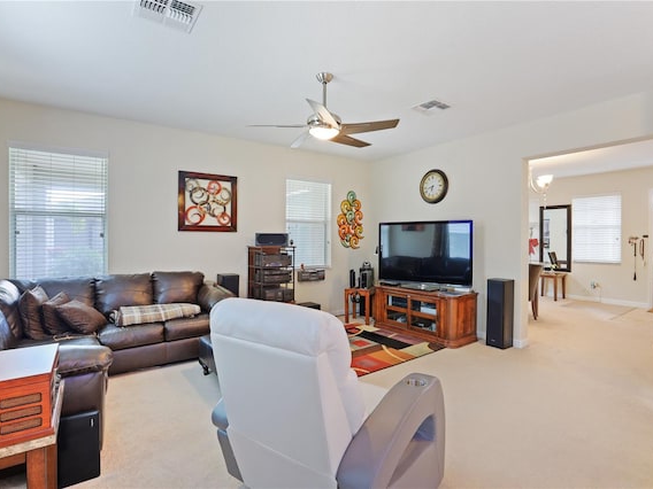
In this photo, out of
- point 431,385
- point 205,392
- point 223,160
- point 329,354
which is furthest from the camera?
point 223,160

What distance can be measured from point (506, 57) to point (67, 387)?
3526 mm

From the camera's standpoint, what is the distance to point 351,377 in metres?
1.34

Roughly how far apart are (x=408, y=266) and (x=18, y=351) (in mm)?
4417

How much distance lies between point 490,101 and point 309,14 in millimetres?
2183

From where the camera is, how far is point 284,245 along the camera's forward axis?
5055 millimetres

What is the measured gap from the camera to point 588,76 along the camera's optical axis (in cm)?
293

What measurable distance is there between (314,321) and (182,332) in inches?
117

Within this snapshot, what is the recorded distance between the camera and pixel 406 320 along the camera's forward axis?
16.4ft

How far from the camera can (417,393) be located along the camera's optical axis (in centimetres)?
152

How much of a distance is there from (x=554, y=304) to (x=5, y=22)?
28.0ft

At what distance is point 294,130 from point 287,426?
153 inches

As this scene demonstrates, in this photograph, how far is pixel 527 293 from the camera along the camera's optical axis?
4419 mm

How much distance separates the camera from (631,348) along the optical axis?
417cm

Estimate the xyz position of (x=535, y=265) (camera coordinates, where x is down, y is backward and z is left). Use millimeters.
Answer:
(334, -5468, -3257)

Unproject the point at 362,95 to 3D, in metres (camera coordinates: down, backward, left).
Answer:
(-1.42, -3.39, -0.35)

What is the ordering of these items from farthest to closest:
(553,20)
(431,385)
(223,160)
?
(223,160) > (553,20) > (431,385)

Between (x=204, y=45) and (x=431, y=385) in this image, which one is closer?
(x=431, y=385)

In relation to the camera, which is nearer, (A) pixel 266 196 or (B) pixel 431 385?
(B) pixel 431 385

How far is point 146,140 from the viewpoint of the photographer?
14.5ft

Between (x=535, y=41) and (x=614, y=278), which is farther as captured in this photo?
(x=614, y=278)

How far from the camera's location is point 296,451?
137cm

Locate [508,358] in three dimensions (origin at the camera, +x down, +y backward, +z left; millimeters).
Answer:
(1270, -3896, -2023)
